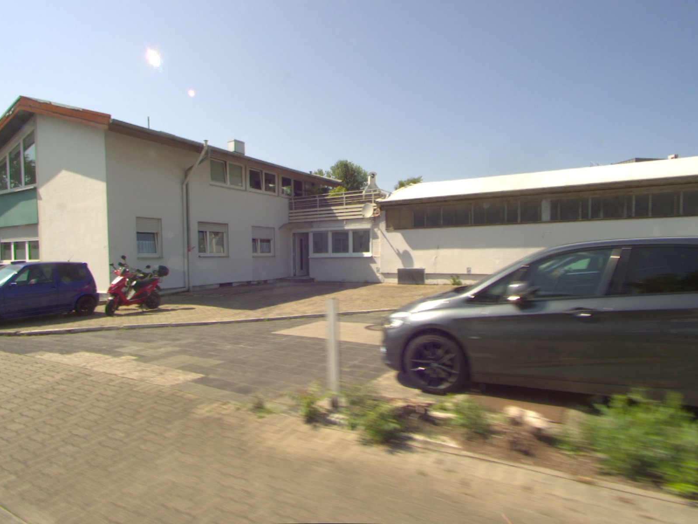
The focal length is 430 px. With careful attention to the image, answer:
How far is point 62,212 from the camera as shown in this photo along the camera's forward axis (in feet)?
47.6

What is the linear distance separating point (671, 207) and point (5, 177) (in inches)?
983

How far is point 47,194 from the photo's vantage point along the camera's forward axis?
49.0 feet

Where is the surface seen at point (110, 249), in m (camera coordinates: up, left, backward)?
(0.38, 7.61, -13.26)

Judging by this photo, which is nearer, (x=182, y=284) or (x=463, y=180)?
(x=182, y=284)

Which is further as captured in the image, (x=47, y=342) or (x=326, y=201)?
(x=326, y=201)

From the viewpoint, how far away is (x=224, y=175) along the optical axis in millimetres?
17949

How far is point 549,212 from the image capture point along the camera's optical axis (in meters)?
16.3

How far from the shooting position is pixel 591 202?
1566 cm

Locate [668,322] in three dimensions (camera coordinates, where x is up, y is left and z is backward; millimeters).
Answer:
(-478, -2634, -3689)

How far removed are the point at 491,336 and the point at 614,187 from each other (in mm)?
13865

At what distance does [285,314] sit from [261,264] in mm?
9649

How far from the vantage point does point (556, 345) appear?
402 cm

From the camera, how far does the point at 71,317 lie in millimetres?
10075

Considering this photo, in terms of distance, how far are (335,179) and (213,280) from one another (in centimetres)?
1016

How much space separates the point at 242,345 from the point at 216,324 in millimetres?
2694

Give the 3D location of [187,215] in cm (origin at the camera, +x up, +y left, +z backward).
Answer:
(168, 609, -1586)

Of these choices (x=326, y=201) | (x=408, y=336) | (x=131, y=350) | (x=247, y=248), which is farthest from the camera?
(x=326, y=201)

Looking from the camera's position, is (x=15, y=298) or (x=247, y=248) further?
(x=247, y=248)

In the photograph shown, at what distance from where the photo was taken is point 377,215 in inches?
765

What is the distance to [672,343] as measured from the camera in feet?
12.0

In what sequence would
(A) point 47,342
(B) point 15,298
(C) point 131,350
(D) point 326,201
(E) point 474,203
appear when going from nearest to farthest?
(C) point 131,350 → (A) point 47,342 → (B) point 15,298 → (E) point 474,203 → (D) point 326,201

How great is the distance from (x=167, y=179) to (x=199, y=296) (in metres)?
4.35
